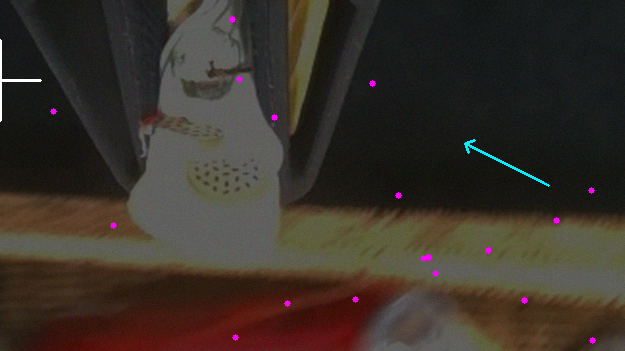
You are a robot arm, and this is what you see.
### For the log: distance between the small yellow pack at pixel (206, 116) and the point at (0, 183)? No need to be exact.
~20 centimeters

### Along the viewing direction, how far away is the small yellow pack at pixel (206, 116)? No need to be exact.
~10 centimeters

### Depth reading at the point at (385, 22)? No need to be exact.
~23 centimeters

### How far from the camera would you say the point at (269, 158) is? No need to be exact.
~10 centimeters

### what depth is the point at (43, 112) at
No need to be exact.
~25 centimeters

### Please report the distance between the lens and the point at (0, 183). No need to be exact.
~26 centimeters

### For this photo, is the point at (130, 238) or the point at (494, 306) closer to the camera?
The point at (130, 238)

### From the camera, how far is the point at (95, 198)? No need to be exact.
~25 centimeters

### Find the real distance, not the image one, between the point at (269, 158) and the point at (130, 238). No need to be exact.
~10 centimeters

